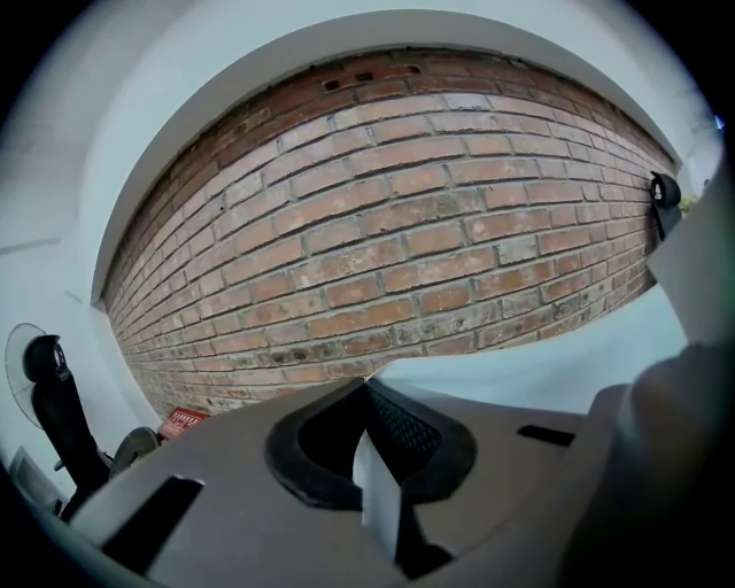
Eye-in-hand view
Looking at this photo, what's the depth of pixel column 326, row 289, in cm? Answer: approximately 35.1 cm
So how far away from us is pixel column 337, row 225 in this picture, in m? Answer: approximately 0.318 m
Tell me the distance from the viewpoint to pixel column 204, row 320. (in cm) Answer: approximately 41.0 cm
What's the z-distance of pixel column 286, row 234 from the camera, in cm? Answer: approximately 33.1 cm
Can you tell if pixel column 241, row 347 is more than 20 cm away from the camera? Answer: yes
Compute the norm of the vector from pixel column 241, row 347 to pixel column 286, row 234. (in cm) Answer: approximately 33.8 cm
